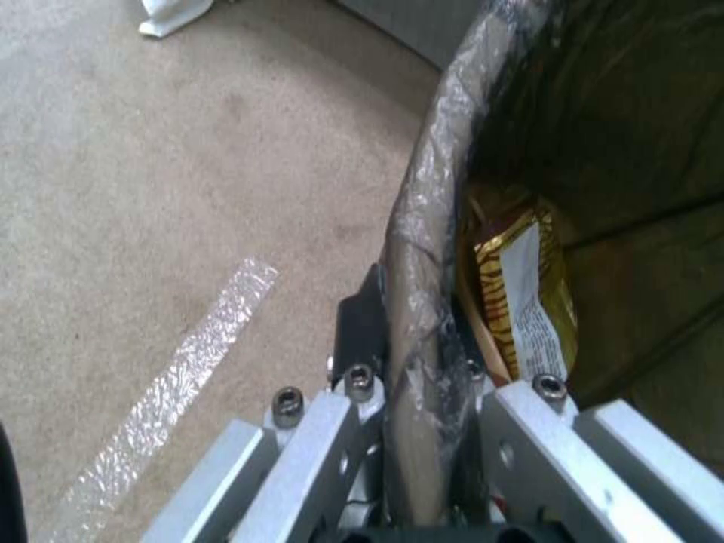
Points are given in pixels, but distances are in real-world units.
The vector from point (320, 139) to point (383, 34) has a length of 23.7 centimetres.
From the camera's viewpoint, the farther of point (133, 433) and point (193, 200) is point (193, 200).
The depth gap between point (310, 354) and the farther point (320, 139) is 13.6 centimetres.
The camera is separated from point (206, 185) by 51.3 centimetres.
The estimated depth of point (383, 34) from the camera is 68.2 centimetres.
